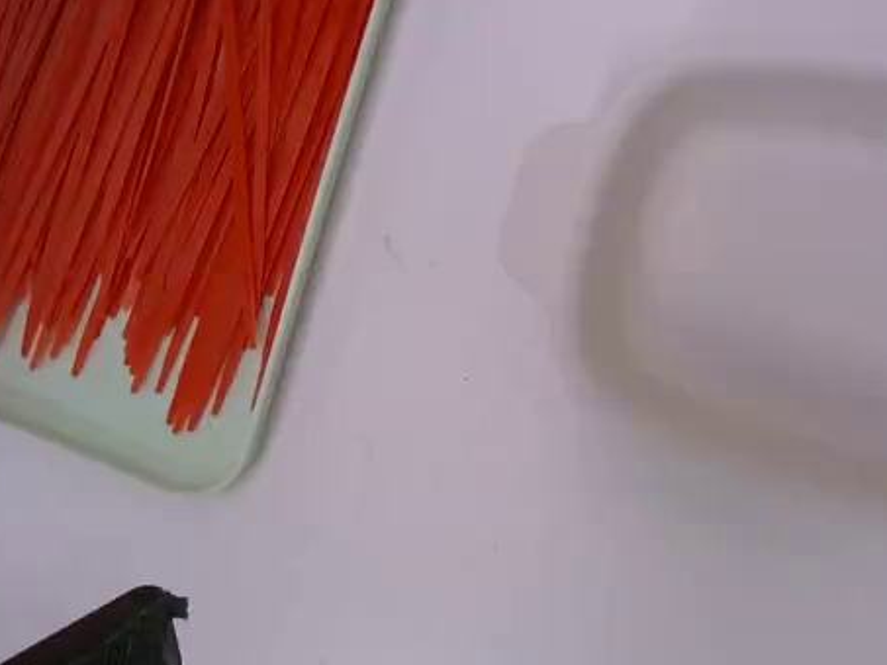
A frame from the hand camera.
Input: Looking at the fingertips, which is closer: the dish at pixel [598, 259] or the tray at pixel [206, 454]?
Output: dish
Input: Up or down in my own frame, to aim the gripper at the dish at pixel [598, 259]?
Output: down
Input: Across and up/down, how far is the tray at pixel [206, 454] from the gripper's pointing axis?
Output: left: 149 mm and down: 118 mm
